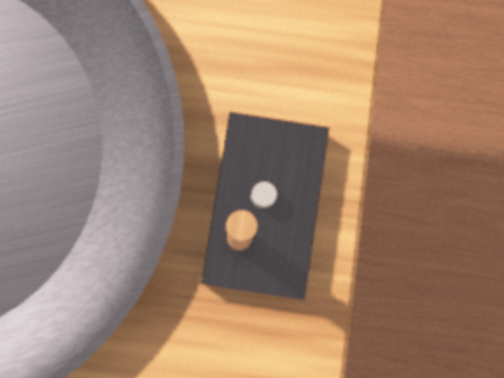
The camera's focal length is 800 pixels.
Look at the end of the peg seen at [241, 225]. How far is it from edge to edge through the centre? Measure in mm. 9 millimetres
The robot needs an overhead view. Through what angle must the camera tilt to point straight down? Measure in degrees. 7°
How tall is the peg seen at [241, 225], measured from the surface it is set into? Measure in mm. 64 millimetres
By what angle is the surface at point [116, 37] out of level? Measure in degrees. 26°
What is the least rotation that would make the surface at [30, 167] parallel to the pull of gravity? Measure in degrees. 90°
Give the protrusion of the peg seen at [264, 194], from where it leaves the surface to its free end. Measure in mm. 9 millimetres
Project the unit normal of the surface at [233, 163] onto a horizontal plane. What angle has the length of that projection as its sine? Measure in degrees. 0°
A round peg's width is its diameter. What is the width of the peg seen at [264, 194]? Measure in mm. 9 millimetres
